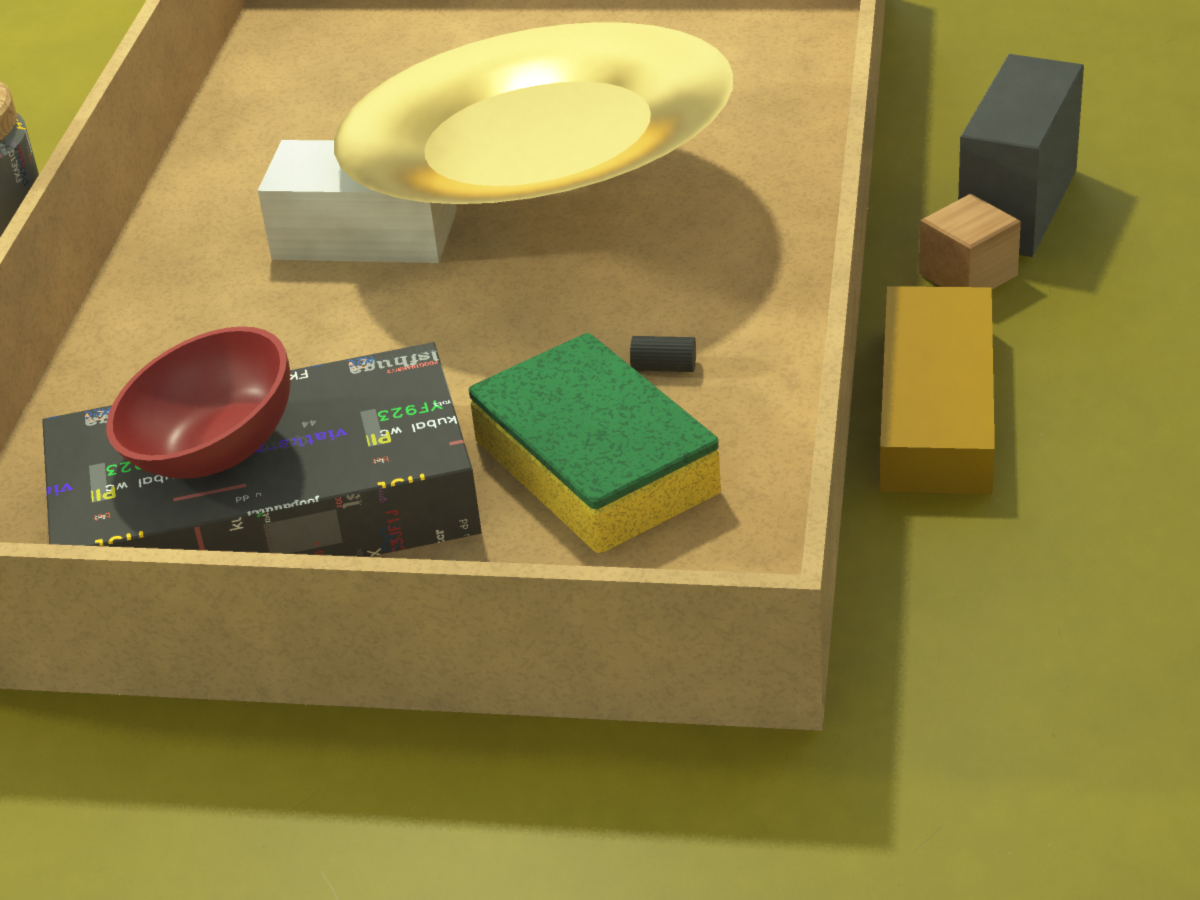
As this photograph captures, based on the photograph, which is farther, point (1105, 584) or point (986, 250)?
point (986, 250)

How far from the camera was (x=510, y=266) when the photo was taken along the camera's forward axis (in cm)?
112.4

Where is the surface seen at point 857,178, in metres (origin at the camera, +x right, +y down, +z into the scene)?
(0.120, -0.126, 1.031)

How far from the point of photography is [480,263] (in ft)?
3.70

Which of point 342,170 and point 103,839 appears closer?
point 103,839

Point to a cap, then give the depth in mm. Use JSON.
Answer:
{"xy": [663, 353], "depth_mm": 1036}

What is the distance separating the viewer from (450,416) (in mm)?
971

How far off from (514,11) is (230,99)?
0.18m

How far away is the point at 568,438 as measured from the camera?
0.96 meters

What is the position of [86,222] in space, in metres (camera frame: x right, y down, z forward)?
(-0.262, -0.116, 1.130)

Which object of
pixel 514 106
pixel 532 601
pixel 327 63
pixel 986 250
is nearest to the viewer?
pixel 532 601

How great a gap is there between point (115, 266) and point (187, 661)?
12.92 inches

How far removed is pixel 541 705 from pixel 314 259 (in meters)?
0.35

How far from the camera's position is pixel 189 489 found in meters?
0.94

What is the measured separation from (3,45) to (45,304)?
0.34m

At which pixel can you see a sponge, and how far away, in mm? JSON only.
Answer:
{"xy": [595, 441], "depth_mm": 959}

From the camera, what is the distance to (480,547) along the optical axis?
0.96 metres

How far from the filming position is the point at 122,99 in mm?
1173

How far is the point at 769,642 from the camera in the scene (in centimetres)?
83.9
